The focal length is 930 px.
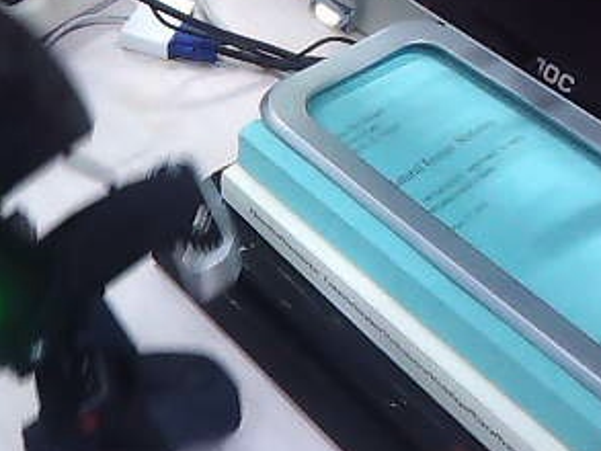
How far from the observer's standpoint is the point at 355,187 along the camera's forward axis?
0.492m

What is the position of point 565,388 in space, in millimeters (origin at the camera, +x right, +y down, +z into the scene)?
(119, 74, 433)

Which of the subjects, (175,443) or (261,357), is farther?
(261,357)

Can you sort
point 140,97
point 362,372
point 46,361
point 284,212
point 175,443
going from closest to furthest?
point 46,361 → point 175,443 → point 362,372 → point 284,212 → point 140,97

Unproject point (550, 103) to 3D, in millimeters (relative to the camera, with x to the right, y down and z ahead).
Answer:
(140, -68, 559)

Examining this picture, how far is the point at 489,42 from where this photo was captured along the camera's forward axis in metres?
0.462

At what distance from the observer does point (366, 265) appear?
1.619 feet

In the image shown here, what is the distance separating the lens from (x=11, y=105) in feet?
1.017

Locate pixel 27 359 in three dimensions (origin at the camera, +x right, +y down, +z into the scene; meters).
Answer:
(-0.115, 0.056, 0.382)

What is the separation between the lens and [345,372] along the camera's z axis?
0.494m

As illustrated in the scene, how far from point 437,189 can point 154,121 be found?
0.250m

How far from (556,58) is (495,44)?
0.112 ft

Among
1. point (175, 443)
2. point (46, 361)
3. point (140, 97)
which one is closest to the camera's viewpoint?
point (46, 361)

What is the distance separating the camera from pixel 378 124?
54.0 centimetres

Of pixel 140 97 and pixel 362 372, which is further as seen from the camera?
pixel 140 97

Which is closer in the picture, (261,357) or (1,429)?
(1,429)

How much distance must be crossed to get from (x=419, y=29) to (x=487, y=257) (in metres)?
0.182

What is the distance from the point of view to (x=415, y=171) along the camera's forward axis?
51.6cm

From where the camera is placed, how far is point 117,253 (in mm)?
385

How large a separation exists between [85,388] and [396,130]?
24.8 centimetres

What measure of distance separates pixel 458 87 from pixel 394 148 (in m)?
0.069

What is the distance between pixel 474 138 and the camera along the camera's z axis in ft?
1.771

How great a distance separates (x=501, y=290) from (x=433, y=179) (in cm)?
8.4
